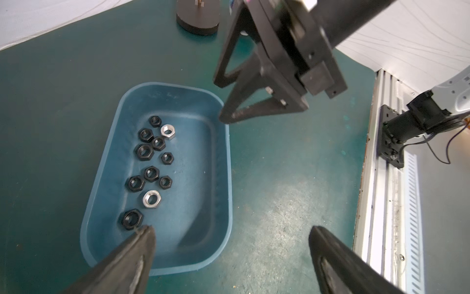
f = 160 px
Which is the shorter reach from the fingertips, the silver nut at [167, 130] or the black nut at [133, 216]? The black nut is the nearer one.
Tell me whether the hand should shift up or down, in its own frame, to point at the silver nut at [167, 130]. To aim directly at the silver nut at [167, 130], the end effector must shift, in its own frame, down.
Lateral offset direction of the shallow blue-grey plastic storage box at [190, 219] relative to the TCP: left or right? Pretty sure it's left.
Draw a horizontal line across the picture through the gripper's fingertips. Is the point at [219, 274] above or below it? The point at [219, 274] appears below the gripper's fingertips in the picture.
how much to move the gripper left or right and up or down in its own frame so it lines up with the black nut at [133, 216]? The in-plane displacement from the gripper axis to the black nut at [133, 216] amounts to 14.1 centimetres to the left and 10.5 centimetres down.
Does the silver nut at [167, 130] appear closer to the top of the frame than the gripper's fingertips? Yes.
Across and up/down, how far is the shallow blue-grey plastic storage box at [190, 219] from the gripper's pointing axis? Move 6.5 centimetres to the left and 12.3 centimetres down.
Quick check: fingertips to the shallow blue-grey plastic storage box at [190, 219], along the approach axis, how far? Approximately 11.2 centimetres.
